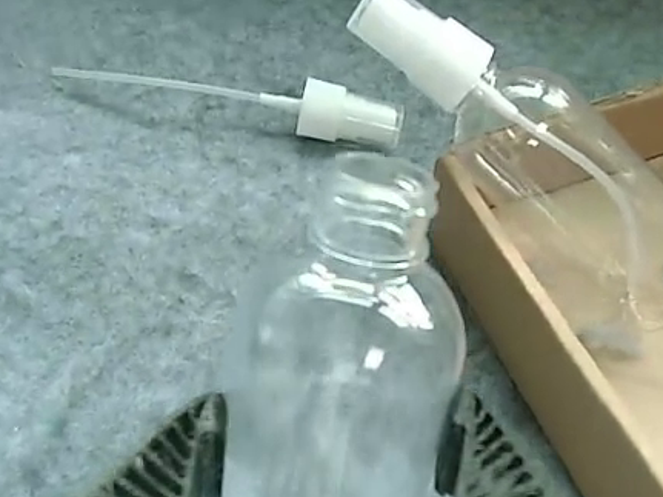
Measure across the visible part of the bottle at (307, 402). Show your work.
Real size ≈ 3.9 cm
Edge pixels: (226, 392), (441, 420)
Size in the image = √((441 - 226)² + (420 - 392)²) = 217 px
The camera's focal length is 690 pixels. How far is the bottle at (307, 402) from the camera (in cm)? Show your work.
Depth = focal length · real size / size in the image = 690 · 3.9 / 217 = 12.4 cm
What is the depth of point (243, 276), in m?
0.254
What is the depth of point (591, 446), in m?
0.201
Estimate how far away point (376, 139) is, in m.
0.289
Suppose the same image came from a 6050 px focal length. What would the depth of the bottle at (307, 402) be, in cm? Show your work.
Depth = focal length · real size / size in the image = 6050 · 3.9 / 217 = 108.7 cm
